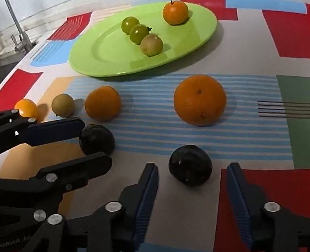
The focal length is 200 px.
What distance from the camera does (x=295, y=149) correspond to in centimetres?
12.8

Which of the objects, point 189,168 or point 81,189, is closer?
point 189,168

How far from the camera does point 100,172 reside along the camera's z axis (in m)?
0.143

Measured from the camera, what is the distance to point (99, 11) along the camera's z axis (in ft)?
1.280

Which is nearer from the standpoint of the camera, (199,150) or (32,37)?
(199,150)

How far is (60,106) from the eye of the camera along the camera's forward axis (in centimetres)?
19.7

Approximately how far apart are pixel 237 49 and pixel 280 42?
0.066 meters

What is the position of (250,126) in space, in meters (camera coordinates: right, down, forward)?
(0.077, 0.001, 0.152)

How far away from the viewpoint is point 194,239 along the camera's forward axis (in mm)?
112

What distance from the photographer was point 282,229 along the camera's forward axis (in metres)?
0.056

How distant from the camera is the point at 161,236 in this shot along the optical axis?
118mm

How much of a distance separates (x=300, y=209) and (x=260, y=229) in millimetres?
69

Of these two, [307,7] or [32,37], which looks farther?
[32,37]

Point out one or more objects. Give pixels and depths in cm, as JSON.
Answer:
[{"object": "green plate", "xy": [96, 64], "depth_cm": 24.0}]

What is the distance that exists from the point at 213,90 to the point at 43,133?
0.138 metres

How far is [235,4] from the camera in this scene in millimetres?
293

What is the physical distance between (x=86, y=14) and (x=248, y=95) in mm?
415

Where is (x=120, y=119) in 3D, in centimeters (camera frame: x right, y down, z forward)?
(-3.3, -0.6, 19.1)
